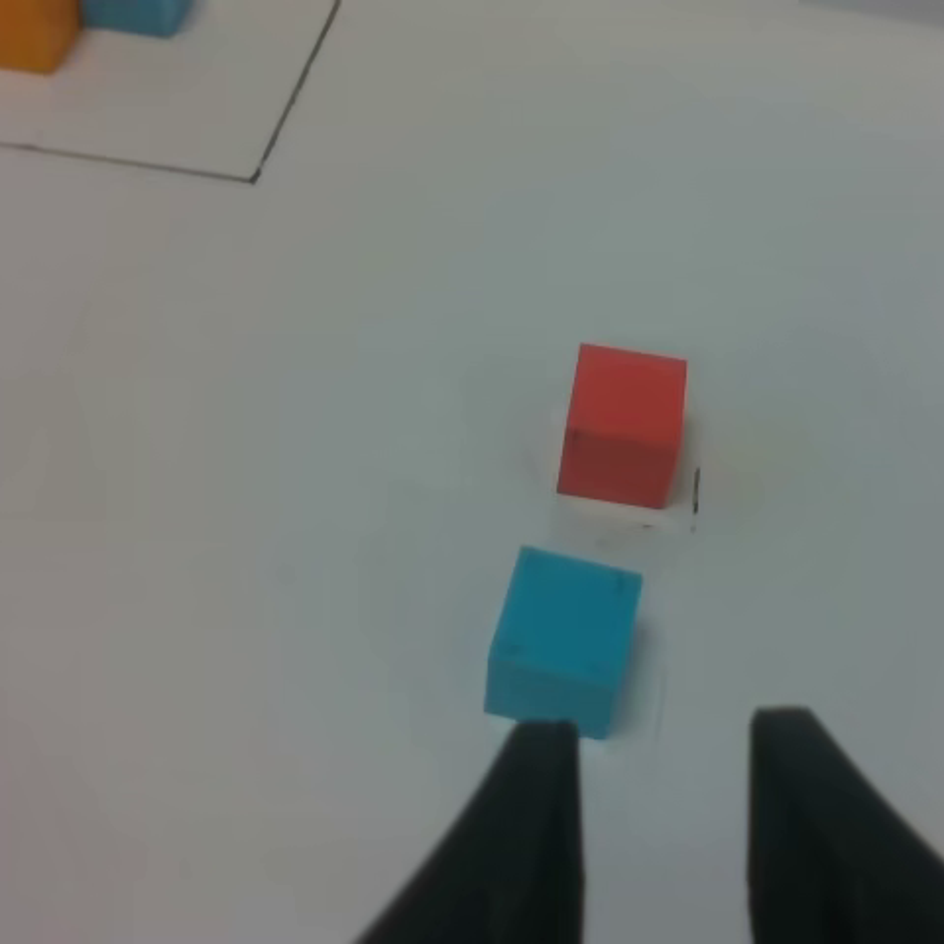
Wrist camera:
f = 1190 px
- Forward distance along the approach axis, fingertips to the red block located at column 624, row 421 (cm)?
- Roughly 28.3 centimetres
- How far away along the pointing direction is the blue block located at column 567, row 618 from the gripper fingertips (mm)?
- Roughly 219 millimetres
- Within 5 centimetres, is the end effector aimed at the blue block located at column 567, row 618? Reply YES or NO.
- NO
